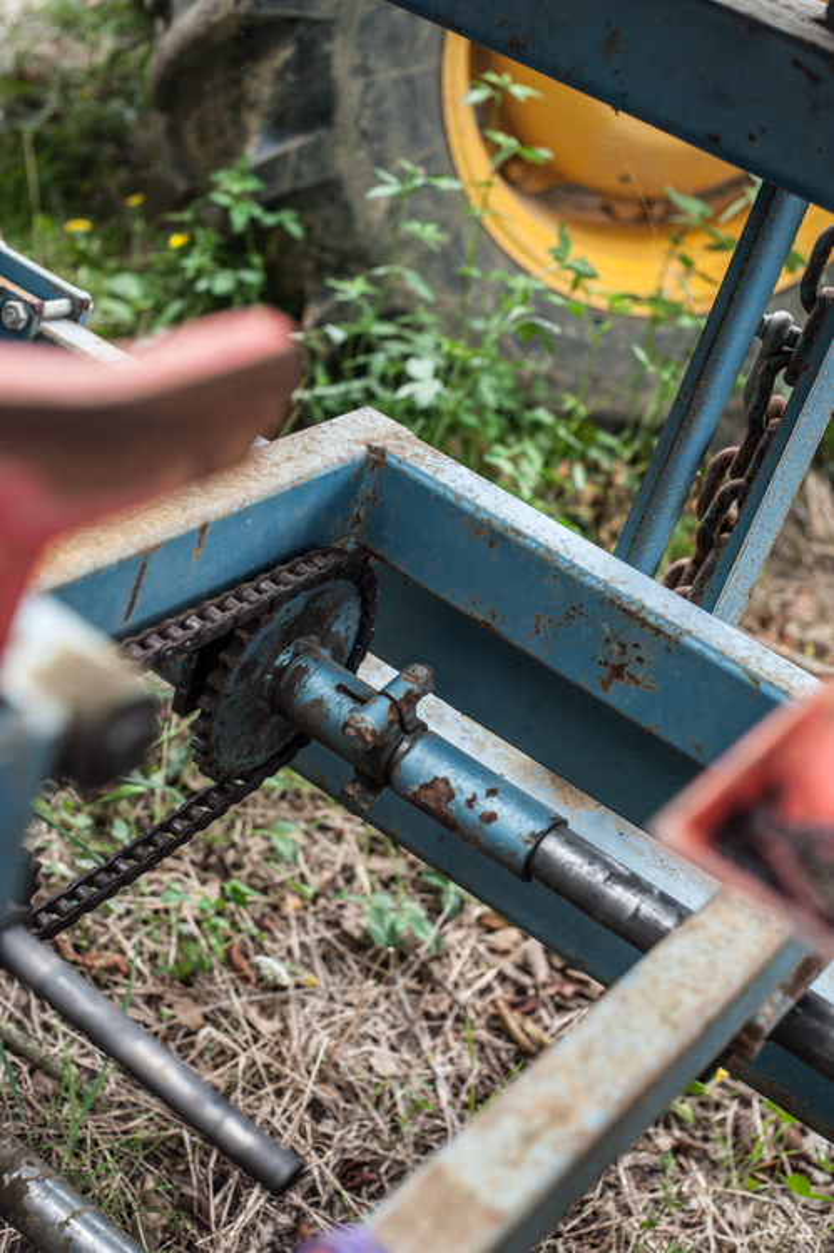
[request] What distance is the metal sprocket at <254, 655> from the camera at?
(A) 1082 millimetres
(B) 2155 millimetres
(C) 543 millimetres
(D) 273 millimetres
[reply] A
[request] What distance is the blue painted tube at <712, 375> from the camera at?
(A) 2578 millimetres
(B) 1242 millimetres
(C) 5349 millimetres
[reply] B
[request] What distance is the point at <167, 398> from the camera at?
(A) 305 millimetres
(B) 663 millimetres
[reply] B
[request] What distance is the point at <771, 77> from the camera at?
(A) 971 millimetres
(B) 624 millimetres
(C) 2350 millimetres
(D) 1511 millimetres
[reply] A
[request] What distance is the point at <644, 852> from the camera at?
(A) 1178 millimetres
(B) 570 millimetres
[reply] A
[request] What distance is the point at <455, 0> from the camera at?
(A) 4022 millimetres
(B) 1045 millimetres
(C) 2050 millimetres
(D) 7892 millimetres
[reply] B
